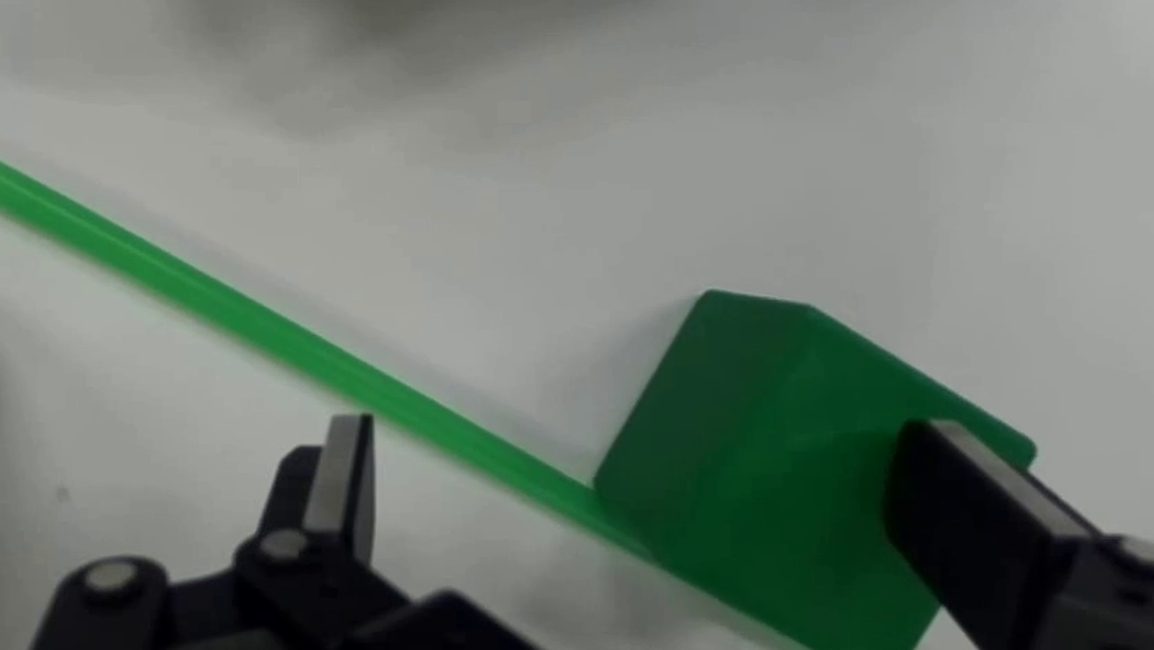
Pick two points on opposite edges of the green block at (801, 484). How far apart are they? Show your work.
True size ~ 5.0 cm
Opposite edges: (729, 605), (882, 350)
Apparent size = sqrt((882 - 729)**2 + (605 - 350)**2) = 297 px
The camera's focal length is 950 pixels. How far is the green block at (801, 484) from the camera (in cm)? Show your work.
Depth = focal length * true size / apparent size = 950 * 5.0 / 297 = 16.0 cm
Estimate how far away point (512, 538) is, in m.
0.21
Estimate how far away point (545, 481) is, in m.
0.21
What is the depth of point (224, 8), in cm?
19.1
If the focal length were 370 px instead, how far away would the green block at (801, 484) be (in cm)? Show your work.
Depth = focal length * true size / apparent size = 370 * 5.0 / 297 = 6.2 cm
